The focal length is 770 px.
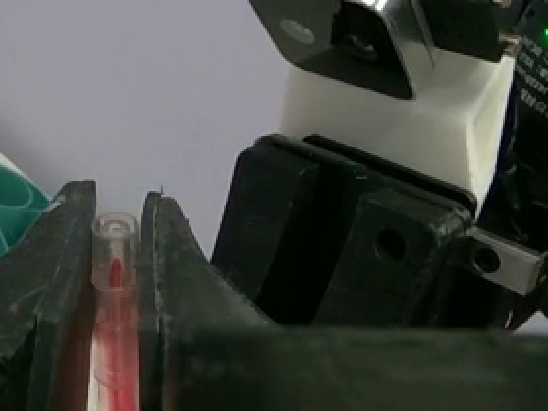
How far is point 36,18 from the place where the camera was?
908 millimetres

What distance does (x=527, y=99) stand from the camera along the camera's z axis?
0.24 metres

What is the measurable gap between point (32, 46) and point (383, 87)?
2.671 feet

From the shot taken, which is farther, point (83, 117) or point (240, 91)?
point (83, 117)

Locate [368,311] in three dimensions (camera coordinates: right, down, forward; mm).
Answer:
(20, 23, 182)

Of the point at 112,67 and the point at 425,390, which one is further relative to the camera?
the point at 112,67

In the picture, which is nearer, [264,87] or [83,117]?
[264,87]

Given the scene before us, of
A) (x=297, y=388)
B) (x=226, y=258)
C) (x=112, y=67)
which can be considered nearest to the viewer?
(x=297, y=388)

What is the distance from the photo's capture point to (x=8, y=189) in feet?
2.28

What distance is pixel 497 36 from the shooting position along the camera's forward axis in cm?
17.6

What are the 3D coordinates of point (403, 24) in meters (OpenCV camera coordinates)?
(0.028, -0.040, 0.172)

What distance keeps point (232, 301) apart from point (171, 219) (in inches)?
1.38

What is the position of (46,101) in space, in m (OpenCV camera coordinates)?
(-0.284, -0.129, 0.931)

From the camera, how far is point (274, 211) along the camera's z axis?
19.5 centimetres

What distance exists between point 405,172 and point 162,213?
86mm

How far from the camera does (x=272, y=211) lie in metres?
0.20

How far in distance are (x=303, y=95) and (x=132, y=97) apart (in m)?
0.71

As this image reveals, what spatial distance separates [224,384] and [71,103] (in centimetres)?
92.5

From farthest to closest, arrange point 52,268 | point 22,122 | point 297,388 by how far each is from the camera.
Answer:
point 22,122
point 52,268
point 297,388

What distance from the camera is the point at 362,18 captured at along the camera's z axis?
6.76 inches

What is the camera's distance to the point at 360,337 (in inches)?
1.41

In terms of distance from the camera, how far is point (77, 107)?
0.92 meters
